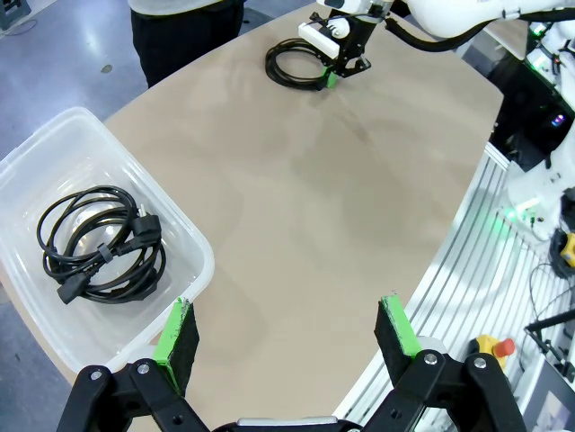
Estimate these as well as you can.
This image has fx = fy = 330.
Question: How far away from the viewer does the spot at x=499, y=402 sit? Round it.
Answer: 7 cm

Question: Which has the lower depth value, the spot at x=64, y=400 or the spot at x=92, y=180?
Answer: The spot at x=92, y=180

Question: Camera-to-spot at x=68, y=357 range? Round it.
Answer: 26 cm

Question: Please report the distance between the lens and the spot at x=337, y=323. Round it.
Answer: 44 cm

